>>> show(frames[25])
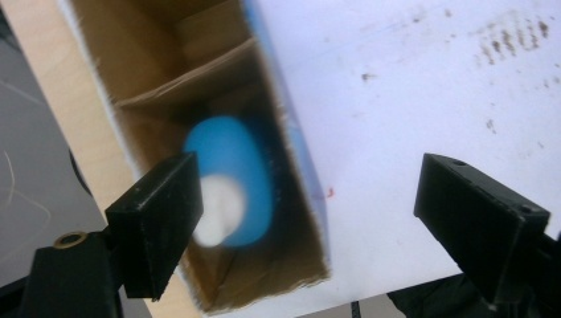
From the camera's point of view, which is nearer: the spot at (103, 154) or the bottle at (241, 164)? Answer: The bottle at (241, 164).
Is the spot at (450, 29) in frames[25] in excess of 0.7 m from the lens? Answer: No.
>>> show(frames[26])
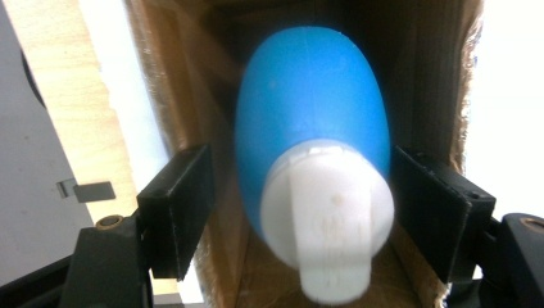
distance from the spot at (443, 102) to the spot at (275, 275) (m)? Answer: Approx. 0.119 m.
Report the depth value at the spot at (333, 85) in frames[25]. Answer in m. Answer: Approx. 0.318 m.
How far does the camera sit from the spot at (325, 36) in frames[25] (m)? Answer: Approx. 0.310 m.
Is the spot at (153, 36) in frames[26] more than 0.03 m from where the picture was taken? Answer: Yes.
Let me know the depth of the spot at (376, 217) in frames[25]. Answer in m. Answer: Approx. 0.339 m.
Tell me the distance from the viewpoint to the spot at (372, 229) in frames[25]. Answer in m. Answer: Approx. 0.342 m.
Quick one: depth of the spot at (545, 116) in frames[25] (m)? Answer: Approx. 0.302 m.
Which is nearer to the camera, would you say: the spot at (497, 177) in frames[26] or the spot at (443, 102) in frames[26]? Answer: The spot at (443, 102) in frames[26].
